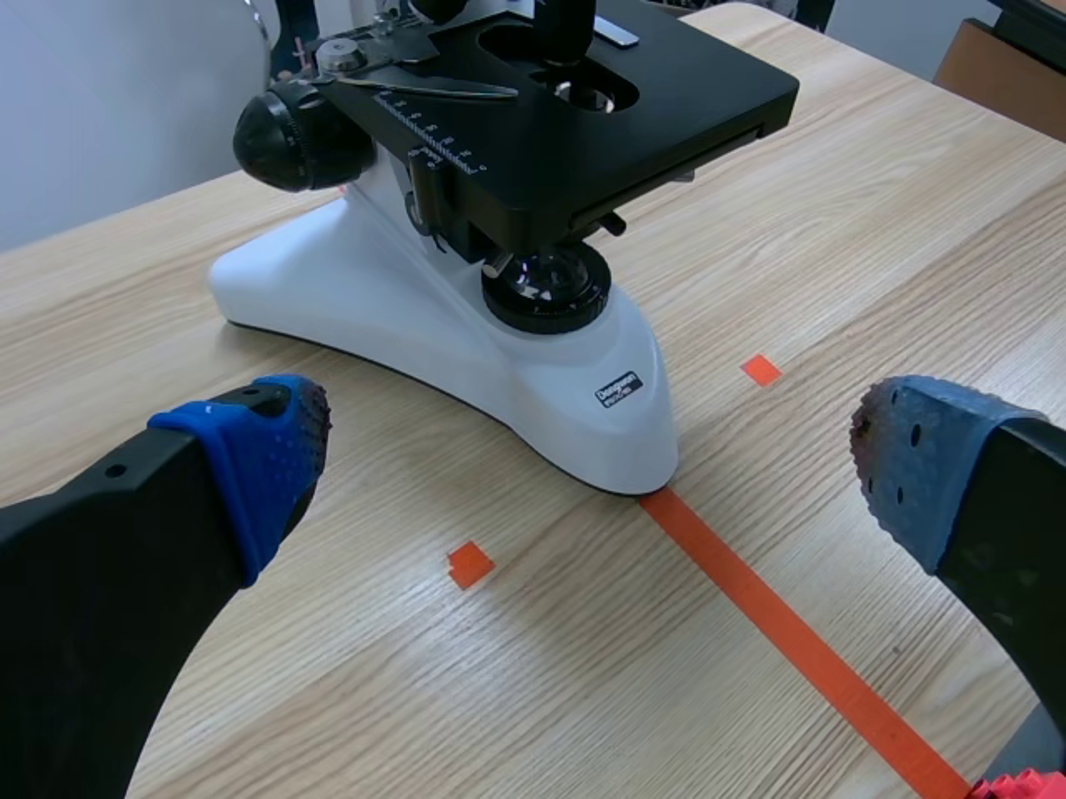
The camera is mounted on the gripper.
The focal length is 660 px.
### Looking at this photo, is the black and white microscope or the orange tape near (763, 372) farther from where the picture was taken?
the orange tape

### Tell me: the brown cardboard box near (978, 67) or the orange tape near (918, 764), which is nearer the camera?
the orange tape

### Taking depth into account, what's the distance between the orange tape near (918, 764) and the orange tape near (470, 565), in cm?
21.2 cm

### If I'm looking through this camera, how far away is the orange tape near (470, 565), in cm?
32.2 cm

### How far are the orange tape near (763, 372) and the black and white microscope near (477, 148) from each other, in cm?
25.3 cm

